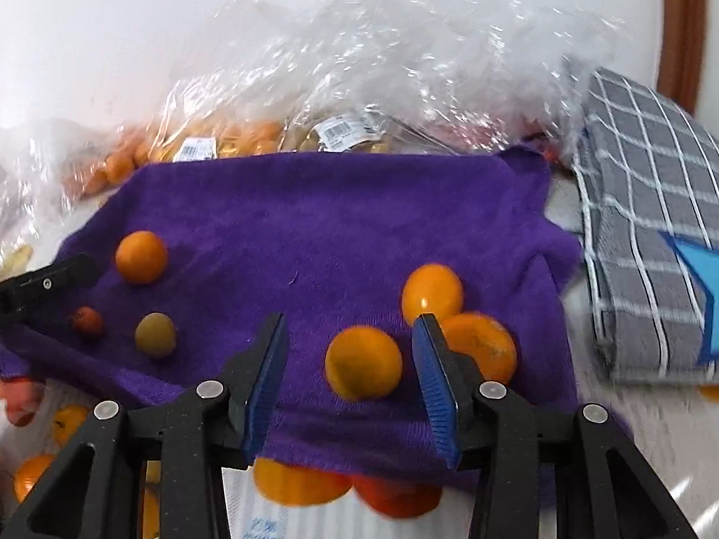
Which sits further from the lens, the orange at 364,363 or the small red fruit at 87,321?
small red fruit

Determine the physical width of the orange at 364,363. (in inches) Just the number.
1.3

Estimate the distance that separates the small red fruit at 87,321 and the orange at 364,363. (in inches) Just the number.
7.0

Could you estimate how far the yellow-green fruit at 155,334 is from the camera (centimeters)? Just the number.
16.8

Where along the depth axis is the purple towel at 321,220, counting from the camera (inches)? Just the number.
10.3

